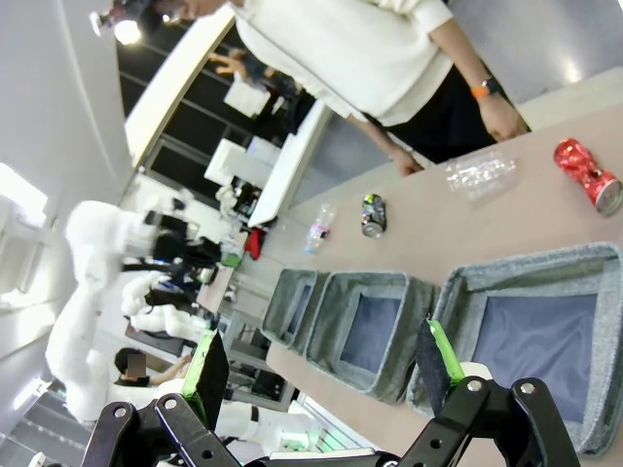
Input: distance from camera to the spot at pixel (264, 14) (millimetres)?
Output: 675 millimetres
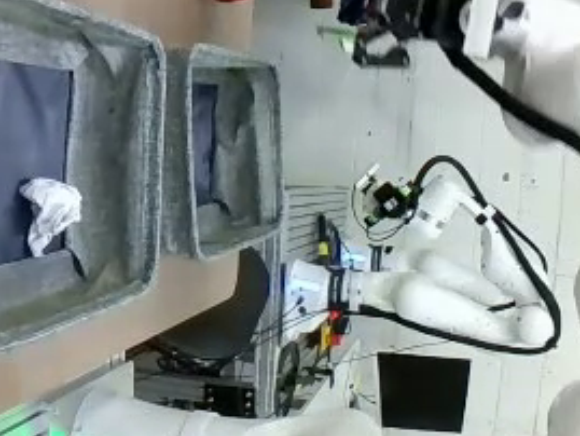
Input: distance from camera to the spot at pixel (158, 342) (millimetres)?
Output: 1570 millimetres
